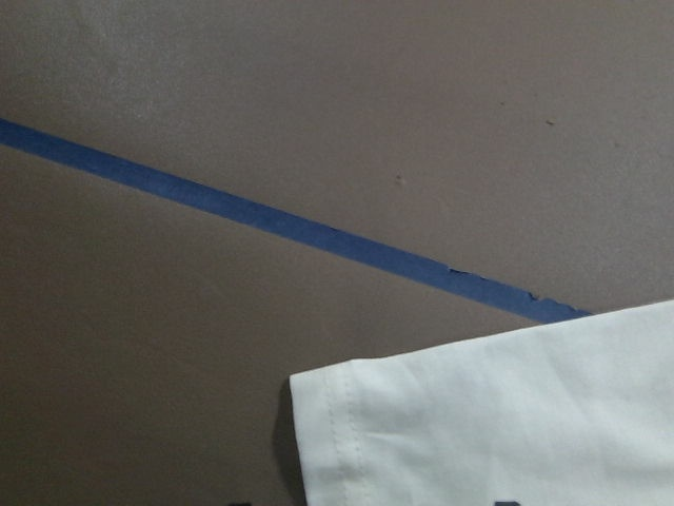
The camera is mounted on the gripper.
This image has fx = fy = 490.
Can you tell how far the surface at column 190, row 438 is from the camera in centimeters? No need to be exact. Format: JSON
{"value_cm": 16}
Could you tell me how far apart the surface at column 57, row 132 and the surface at column 190, row 438 really are in centimeters? No need to be exact. Format: JSON
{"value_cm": 13}
Roughly how far is the surface at column 70, row 113 from the surface at column 503, row 159 in the actual scene in centimeters? No need to be exact. Format: JSON
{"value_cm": 18}
Find the distance between the surface at column 374, row 73 and the camera. Use centimeters. No need to be exact. Format: JSON
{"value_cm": 21}
